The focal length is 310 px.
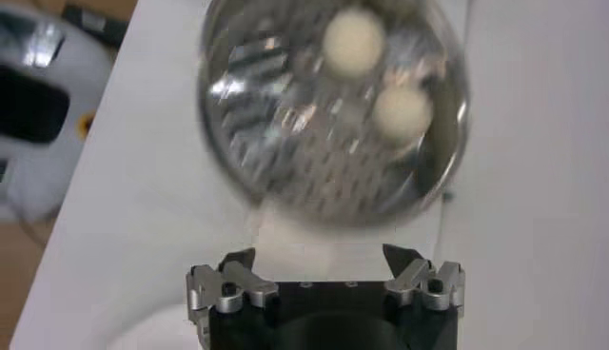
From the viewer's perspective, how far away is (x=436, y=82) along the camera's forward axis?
0.381m

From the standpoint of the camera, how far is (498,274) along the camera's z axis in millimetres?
537

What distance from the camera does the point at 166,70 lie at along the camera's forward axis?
0.472 metres

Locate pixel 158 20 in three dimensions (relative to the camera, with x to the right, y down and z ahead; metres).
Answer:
(-0.229, -0.247, 0.479)

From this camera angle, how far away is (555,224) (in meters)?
0.531

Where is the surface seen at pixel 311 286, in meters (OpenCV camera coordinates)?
(0.002, 0.055, 0.163)

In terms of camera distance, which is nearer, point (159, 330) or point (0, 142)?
point (159, 330)

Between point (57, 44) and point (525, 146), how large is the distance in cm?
111.0

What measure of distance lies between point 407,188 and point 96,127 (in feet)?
1.405

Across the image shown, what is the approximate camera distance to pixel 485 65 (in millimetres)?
619

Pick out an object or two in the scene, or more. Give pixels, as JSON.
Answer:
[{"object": "steamer", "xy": [286, 124]}]

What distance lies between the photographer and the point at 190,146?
1.531 ft

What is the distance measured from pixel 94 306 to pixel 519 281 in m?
0.650

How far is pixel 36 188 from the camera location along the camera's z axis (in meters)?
0.835

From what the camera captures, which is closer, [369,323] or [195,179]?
[369,323]

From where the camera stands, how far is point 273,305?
152mm

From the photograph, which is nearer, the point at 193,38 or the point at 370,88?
the point at 370,88

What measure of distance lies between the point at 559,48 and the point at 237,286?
0.677 metres
